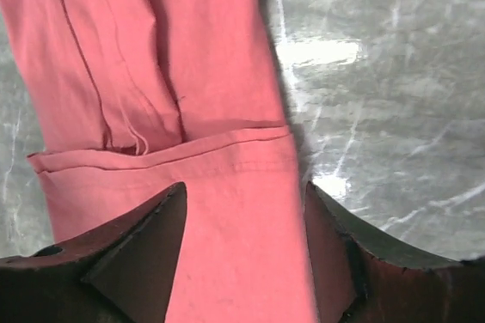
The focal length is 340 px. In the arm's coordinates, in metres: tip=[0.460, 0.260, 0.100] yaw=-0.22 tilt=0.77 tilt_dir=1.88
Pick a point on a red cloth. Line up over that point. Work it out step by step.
Red cloth: pixel (139, 43)
Spot straight below the gripper: (305, 151)
Offset right in the picture ~ -0.120 m
Offset up in the picture ~ 0.071 m
Picture right, in the arm's axes = (cos(yaw), sin(yaw)) = (cos(-0.22), sin(-0.22)) = (0.976, -0.218)
Picture up, in the arm's axes = (-sin(yaw), cos(yaw)) = (0.218, 0.976)
Move = offset right * picture right + offset up * picture up = -0.120 * (0.976, -0.218) + 0.071 * (0.218, 0.976) = (-0.102, 0.095) m
Goal = tip + move = (0.460, 0.260) + (-0.102, 0.095) = (0.358, 0.355) m
Distance to move = sqrt((-0.102)**2 + 0.095**2) = 0.139 m
Lined up before moving (within 0.02 m)? 0.139 >= 0.02, so no
